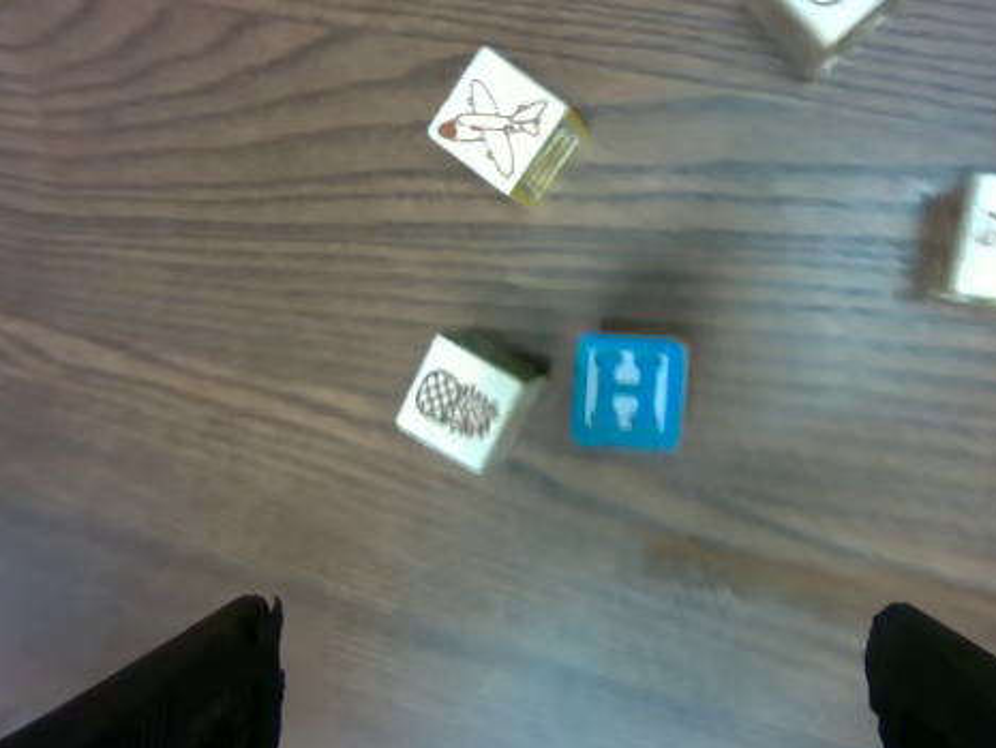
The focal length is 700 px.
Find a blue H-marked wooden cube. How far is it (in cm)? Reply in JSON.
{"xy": [630, 395], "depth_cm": 19.0}
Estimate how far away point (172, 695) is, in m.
0.071
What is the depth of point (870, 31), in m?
0.198
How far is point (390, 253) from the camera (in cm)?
23.1
